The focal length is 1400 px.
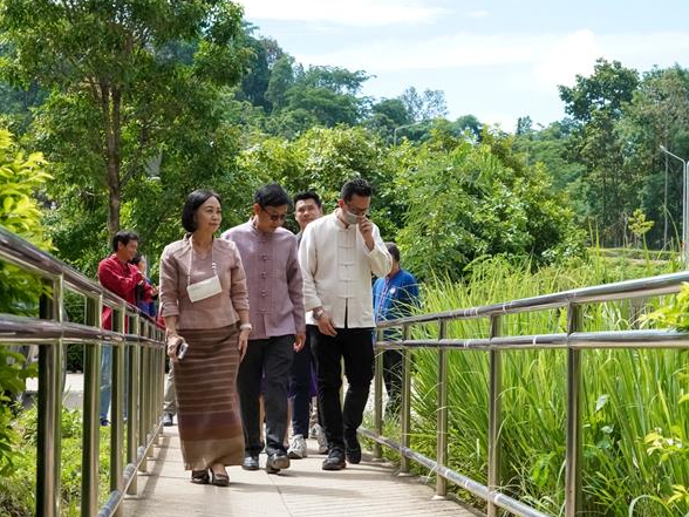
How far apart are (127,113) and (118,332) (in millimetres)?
17731

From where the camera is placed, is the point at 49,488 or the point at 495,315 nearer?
the point at 49,488

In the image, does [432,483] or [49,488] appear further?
[432,483]

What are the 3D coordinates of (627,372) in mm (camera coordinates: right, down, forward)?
(1027, 412, 5067)

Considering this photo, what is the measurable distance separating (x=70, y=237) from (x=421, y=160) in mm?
6190

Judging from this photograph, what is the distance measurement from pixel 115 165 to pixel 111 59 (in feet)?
5.60

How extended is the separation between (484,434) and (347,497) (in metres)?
1.09

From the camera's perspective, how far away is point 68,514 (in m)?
4.71

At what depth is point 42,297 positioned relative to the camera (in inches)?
141

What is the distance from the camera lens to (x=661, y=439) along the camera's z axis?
3893 mm

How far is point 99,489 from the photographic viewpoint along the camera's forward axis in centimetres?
498

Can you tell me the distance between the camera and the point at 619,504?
4886mm

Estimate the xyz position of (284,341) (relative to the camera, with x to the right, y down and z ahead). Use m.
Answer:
(-0.39, 0.53, 8.94)

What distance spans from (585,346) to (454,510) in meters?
2.55

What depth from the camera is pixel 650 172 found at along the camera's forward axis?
75.4m

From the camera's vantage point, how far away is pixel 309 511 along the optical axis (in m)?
6.99

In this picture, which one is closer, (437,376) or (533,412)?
(533,412)

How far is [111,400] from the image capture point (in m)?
5.92

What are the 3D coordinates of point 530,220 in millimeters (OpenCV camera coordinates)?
(3275, -661, 24629)

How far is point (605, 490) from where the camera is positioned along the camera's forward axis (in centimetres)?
487

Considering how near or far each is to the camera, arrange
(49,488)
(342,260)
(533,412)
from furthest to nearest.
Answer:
(342,260) > (533,412) > (49,488)

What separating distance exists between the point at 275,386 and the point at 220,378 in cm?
87

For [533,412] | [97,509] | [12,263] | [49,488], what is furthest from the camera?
[533,412]
